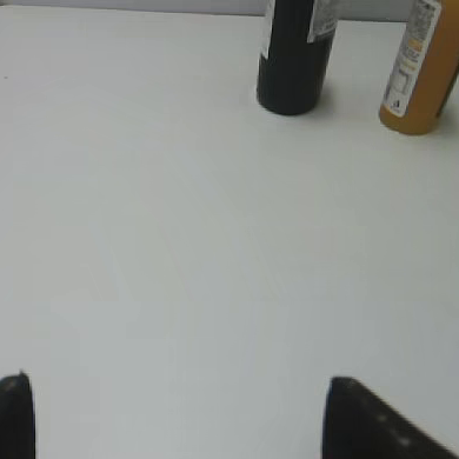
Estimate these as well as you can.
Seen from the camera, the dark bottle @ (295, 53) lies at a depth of 48.4 cm.
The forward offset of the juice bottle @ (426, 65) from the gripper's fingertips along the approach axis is 39.2 cm.
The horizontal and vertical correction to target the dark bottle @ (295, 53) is 10.5 cm to the right and 6.5 cm up.
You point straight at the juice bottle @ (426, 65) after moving 20.4 cm to the right and 5.6 cm up.
